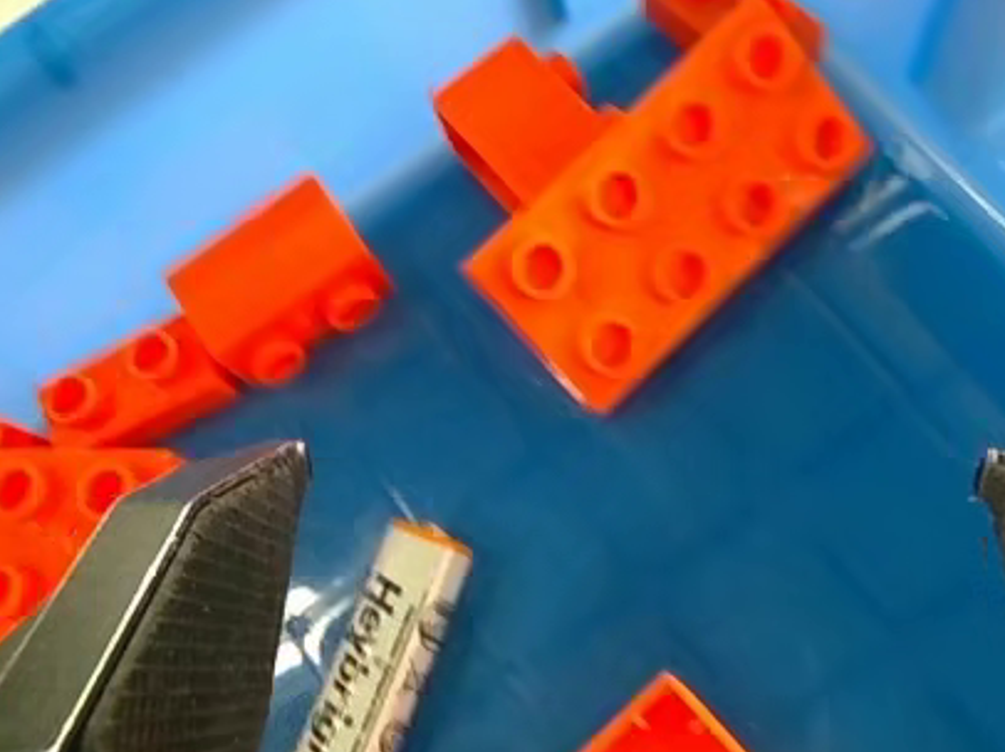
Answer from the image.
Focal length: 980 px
Check whether the width of the orange brick located at [607, 270] is under 5.2 centimetres. Answer yes or no.
yes
How long does the orange brick located at [607, 270] measure from end to end? Roughly is fine. Write numbers in words.
six centimetres
In this picture, how far from the camera is the orange brick located at [607, 270]? Roughly is fine. Write numbers in words.
fifteen centimetres
